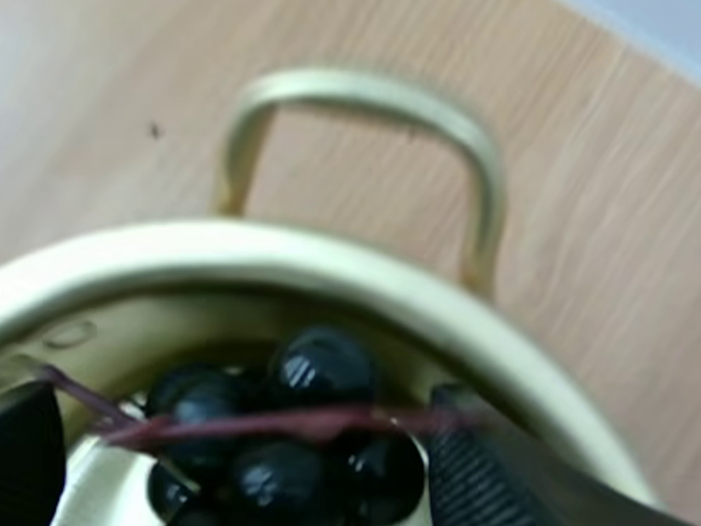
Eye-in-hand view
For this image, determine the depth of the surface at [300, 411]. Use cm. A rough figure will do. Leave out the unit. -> 11
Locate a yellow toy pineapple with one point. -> not in this picture
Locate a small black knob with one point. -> not found
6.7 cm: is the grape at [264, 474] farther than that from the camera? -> yes
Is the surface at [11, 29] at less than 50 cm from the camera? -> yes
